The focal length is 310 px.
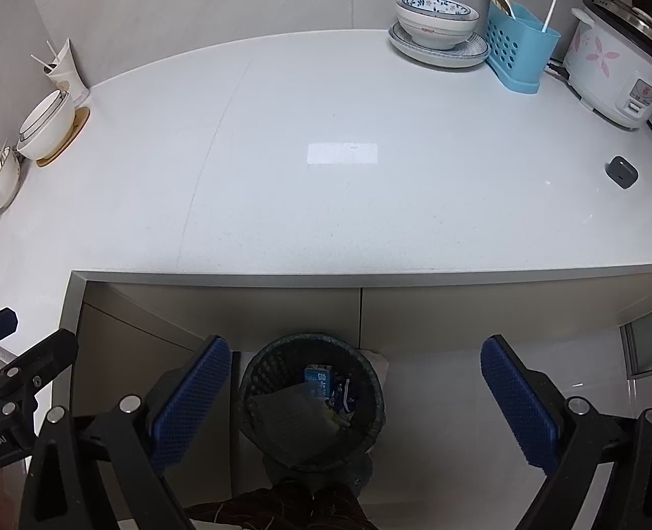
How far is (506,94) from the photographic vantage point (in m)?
0.404

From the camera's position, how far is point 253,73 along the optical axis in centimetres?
46.7

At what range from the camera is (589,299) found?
0.412 meters

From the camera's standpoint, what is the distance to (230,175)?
36.6 cm

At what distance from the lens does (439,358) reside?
1.006m

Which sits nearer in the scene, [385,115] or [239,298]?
[385,115]

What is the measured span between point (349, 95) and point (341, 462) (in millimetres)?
623

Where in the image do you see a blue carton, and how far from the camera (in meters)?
[319, 374], 0.736 meters

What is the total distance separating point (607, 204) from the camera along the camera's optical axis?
30.3 centimetres

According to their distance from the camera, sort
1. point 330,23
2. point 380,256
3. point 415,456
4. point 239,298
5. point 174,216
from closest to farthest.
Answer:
point 380,256
point 174,216
point 239,298
point 330,23
point 415,456

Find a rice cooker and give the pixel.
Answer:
(614, 70)

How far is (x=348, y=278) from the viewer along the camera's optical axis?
30.7cm

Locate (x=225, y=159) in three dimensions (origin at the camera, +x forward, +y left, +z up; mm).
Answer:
(380, 135, 137)

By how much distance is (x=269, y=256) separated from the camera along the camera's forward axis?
0.315 m

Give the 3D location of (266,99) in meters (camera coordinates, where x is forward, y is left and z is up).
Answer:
(0.427, 0.097, 0.251)

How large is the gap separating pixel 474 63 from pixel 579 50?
0.795 ft

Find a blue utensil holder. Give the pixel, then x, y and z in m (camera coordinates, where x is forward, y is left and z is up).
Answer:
[521,45], at (0.333, -0.303, 0.354)

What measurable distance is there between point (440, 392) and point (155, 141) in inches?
41.96

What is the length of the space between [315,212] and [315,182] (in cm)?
4.2

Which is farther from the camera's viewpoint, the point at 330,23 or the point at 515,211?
the point at 330,23
